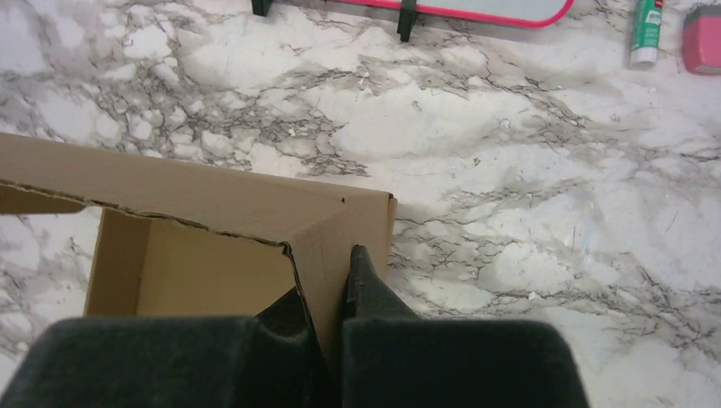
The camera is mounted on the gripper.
[request] For this image, determine the depth of the surface at (588, 346).
(A) 151.4 cm
(B) 32.5 cm
(C) 54.3 cm
(D) 90.6 cm
[reply] (B)
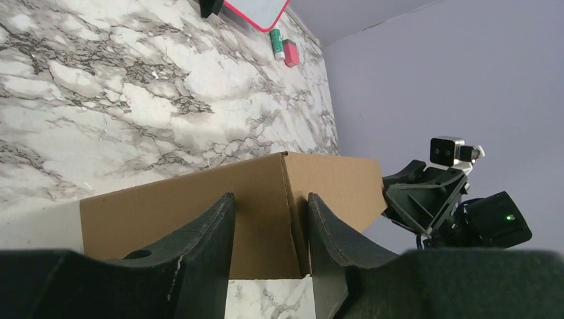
[request] For this image, determine the depth of the surface at (247, 84).
(A) 24.3 cm
(B) 47.4 cm
[reply] (B)
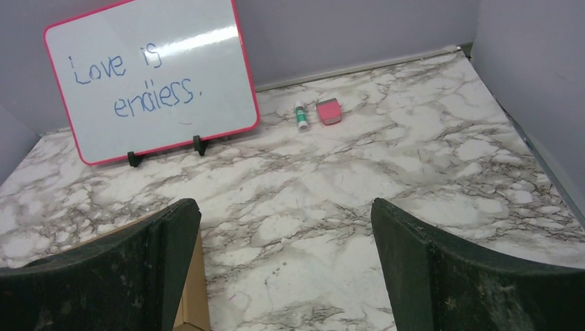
[request] For this image, determine the depth of the surface at (555, 78).
(A) 22.6 cm
(B) 42.2 cm
[reply] (B)
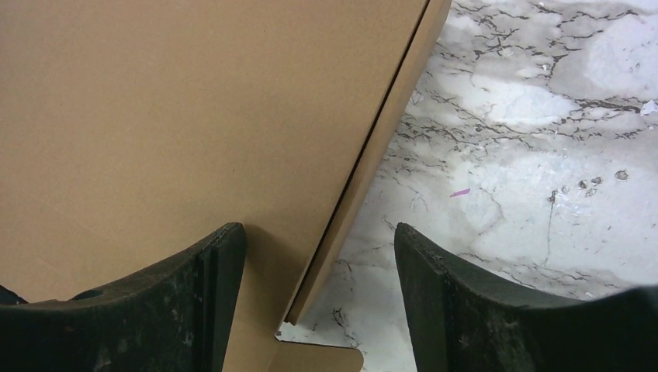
[request] For this image, determine the depth of the surface at (146, 333).
(A) 7.0 cm
(B) 14.6 cm
(C) 21.1 cm
(D) 10.1 cm
[reply] (A)
